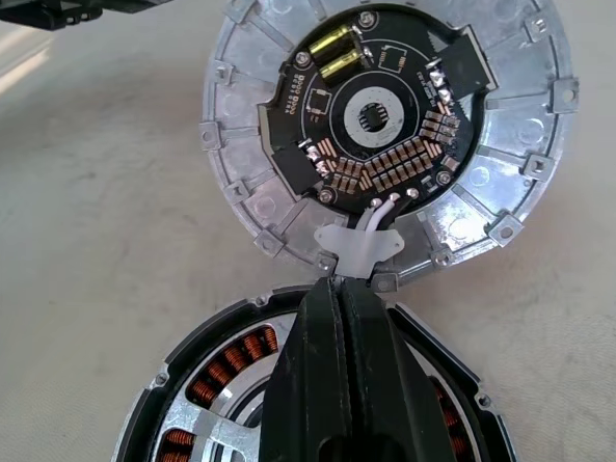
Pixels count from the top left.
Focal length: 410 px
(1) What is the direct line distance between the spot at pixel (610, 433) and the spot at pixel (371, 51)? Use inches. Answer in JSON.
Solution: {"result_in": 4}
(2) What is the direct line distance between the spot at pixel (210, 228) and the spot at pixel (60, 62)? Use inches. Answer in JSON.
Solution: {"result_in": 10}
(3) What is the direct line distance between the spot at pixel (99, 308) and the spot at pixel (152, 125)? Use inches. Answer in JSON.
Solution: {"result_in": 5}
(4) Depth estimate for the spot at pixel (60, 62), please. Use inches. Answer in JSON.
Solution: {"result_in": 12}
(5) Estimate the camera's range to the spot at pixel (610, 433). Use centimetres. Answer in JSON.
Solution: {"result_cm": 10}
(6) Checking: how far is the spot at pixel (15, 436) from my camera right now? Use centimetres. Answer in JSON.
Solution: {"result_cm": 12}
